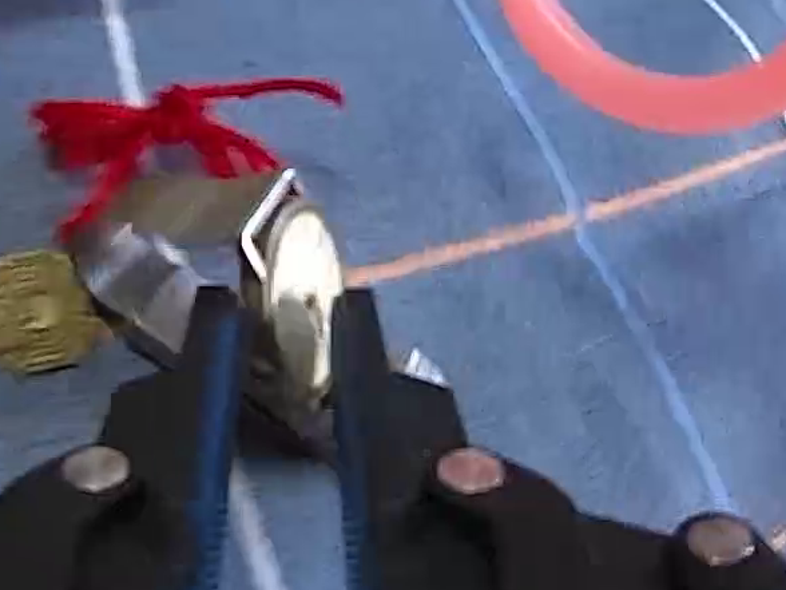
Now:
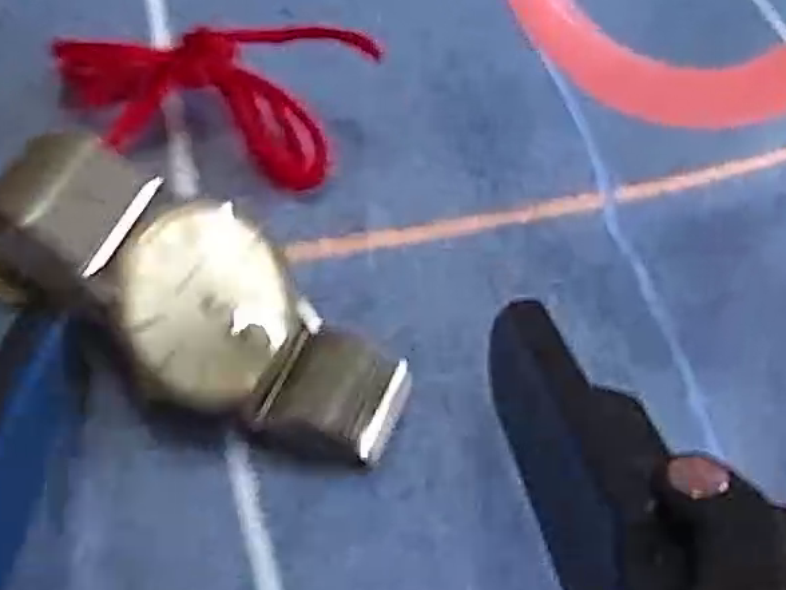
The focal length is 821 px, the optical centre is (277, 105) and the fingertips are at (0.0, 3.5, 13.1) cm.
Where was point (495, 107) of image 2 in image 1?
[461, 142]
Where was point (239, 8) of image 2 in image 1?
[207, 64]
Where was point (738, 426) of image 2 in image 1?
[722, 426]
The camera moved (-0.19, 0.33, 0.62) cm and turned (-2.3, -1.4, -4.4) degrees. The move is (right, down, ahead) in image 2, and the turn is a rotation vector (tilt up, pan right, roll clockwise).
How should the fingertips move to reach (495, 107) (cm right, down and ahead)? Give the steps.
Same point in image 1: (461, 142)
Lens distortion: too large to triangulate
Depth by eye ≈ 17.3 cm
Right of the camera = (x − centre x) × depth ÷ focal length = (495 − 277) × 17.3 ÷ 821 = 4.6 cm
Down from the camera = (y − centre y) × depth ÷ focal length = (107 − 105) × 17.3 ÷ 821 = 0.0 cm
Offset = (right, down, depth) − fingertips = (4.6, 0.0, 17.3) − (0.0, 3.5, 13.1) = (4.6, -3.5, 4.2) cm
If I closed now, would that point be between the fingertips? no
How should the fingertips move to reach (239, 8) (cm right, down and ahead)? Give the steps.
Same point in image 1: (207, 64)
Lens distortion: small
Without the rotation = (207, 64) rotated by (2.3, 1.4, 4.4) degrees = (232, 27)
Shift in y = 27 − 8 = 19 px
Pixels from centre = 27 − 105 = -78 px
Depth = (focal length × move down − pixels from centre × move ahead) ÷ shift = (821 × 0.33 − (-78) × 0.62) ÷ 19 = (270.93 − (-48.36)) ÷ 19 = 319.29 ÷ 19 = 16.8 cm
Right of the camera = (x − centre x) × depth ÷ focal length = (239 − 277) × 16.8 ÷ 821 = -0.8 cm
Down from the camera = (y − centre y) × depth ÷ focal length = (8 − 105) × 16.8 ÷ 821 = -2.0 cm
Offset = (right, down, depth) − fingertips = (-0.8, -2.0, 16.8) − (0.0, 3.5, 13.1) = (-0.8, -5.5, 3.7) cm
If I closed now, would that point be between the fingertips? no
